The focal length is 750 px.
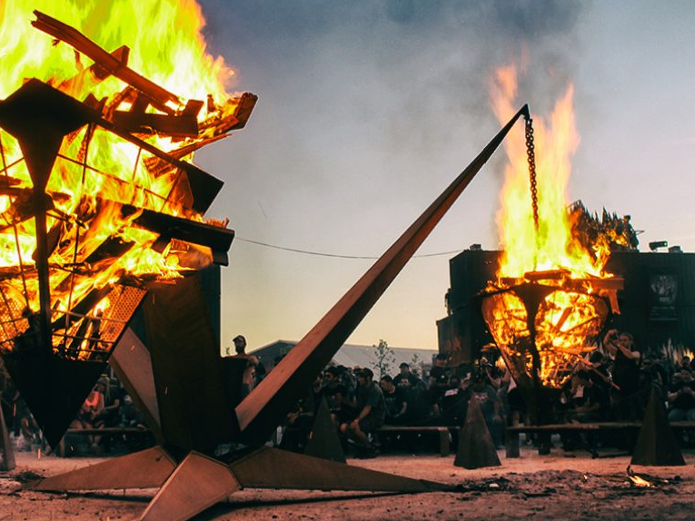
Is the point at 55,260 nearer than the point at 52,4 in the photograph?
Yes

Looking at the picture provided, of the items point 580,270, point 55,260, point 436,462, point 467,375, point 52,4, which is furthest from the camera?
point 467,375

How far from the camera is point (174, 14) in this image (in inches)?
283

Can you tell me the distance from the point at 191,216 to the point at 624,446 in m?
12.1

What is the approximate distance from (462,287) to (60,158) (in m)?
35.0

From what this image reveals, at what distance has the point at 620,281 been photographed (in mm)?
11020

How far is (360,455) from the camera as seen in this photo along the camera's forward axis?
628 inches

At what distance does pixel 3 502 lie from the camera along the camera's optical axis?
832 centimetres

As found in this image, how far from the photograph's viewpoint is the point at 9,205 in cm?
569

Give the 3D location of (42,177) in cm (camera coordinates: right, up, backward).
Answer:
(-217, 59, -518)

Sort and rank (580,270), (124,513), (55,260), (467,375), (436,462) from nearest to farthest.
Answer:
(55,260) → (124,513) → (580,270) → (436,462) → (467,375)

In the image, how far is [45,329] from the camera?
5223mm

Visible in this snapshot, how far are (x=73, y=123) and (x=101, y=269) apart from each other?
1190 millimetres

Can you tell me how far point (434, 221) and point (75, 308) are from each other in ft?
17.9

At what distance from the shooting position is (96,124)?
546 cm

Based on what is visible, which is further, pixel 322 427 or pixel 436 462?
pixel 436 462

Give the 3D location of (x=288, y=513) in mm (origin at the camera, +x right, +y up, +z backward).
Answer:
(-612, -2607, -7725)

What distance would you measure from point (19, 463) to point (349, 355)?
35.7 m

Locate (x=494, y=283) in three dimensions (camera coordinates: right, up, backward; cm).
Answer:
(208, -33, -1098)

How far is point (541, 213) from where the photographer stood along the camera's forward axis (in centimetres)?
1250

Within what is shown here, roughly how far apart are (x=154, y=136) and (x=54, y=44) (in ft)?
4.03

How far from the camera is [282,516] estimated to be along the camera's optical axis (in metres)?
7.54

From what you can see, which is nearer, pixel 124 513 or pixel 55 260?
pixel 55 260
